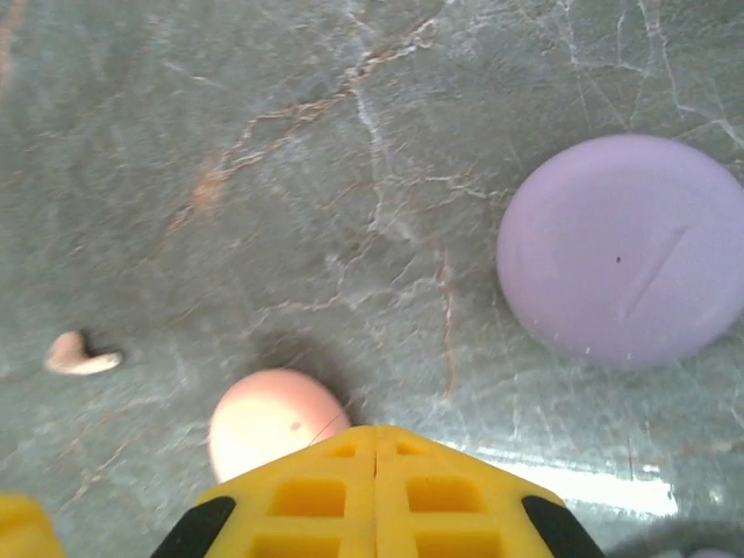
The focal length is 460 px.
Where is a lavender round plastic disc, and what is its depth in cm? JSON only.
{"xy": [623, 249], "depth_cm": 8.9}
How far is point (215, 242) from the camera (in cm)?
15.4
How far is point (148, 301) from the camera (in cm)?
17.1
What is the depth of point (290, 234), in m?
0.142
